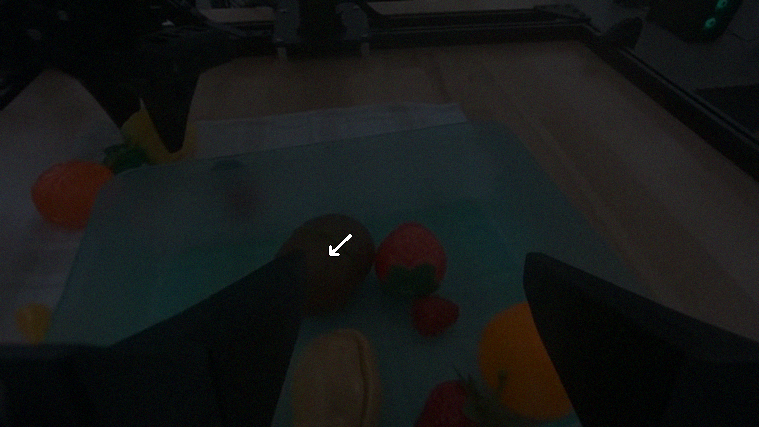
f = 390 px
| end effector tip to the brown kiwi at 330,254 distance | 11.2 cm |
